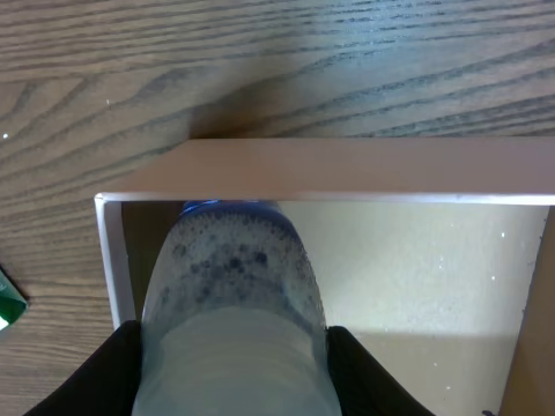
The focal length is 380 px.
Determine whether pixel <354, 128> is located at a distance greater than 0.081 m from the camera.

Yes.

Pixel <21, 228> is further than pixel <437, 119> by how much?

0.030 m.

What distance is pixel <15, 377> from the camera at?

0.257 m.

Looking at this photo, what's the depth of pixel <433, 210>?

0.203 m.

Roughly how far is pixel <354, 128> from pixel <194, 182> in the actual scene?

0.106 m.

